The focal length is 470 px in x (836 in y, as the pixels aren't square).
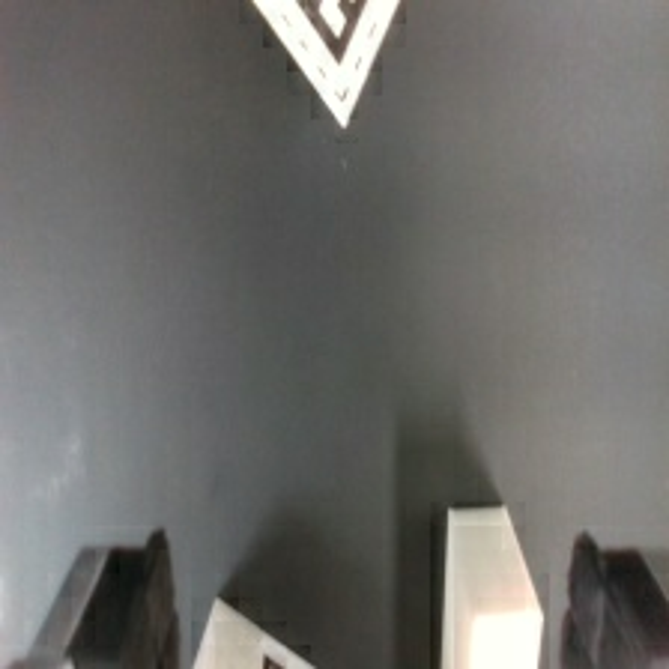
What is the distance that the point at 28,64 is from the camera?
0.418 ft

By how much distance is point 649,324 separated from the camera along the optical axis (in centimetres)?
15.3

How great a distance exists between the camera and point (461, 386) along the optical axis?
0.155m

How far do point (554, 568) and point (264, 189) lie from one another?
12.9cm

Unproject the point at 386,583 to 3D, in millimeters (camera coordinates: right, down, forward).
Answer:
(17, 52, 172)

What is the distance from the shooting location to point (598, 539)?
0.171 m

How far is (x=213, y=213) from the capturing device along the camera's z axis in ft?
0.455

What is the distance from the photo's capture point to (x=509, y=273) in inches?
5.78

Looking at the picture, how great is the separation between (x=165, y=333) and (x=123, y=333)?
0.013 metres

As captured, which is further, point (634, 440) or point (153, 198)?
point (634, 440)

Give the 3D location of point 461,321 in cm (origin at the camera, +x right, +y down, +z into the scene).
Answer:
(3.9, -0.1, 15.0)

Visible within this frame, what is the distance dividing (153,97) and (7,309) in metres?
0.060

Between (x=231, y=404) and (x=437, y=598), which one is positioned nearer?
(x=231, y=404)

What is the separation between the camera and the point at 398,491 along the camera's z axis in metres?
0.163

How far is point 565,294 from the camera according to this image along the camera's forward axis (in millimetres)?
149

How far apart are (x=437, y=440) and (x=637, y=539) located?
0.260ft

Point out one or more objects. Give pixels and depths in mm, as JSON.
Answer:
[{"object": "white square post", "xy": [488, 583], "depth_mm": 146}]
